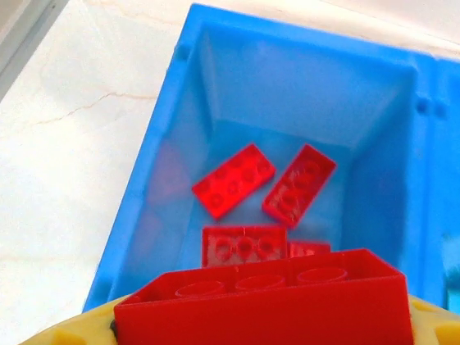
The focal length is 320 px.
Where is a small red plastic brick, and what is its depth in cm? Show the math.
Location: (247, 171)
Edge pixels: (203, 204), (265, 157)
Span in pixels = sqrt((265 - 203)^2 + (204 - 157)^2) = 78 px
Actual span ≈ 6.3 cm
Distance = focal length * actual span / span in pixels = 320 * 6.3 / 78 = 25.8 cm
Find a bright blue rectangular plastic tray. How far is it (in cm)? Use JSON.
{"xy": [418, 130], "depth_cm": 18.0}
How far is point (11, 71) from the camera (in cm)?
31.1
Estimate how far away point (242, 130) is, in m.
0.290
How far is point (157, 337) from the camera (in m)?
0.068
